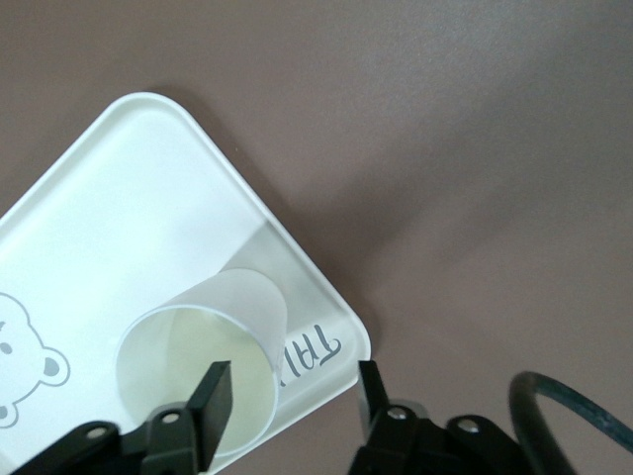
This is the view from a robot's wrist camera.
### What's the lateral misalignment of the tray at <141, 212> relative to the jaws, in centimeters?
9.9 cm left.

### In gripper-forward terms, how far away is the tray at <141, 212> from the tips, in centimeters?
Approximately 8.4 cm.

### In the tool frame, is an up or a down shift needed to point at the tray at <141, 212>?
Up.

